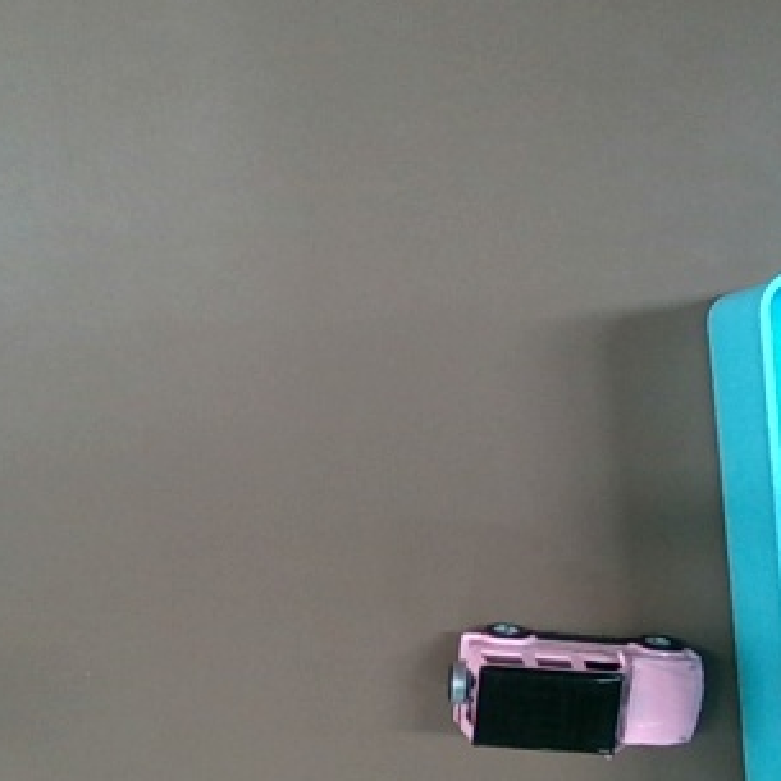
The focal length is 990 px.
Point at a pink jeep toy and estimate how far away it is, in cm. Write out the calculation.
Location: (528, 692)
Endpoints: (452, 680), (699, 700)
Span in the image = √((699 - 452)² + (700 - 680)²) = 248 px
Physical span ≈ 12.7 cm
Distance from the camera = focal length × physical span / span in the image = 990 × 12.7 / 248 = 50.7 cm
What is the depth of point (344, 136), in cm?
47.6
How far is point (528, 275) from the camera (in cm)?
48.7
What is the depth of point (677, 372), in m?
0.494
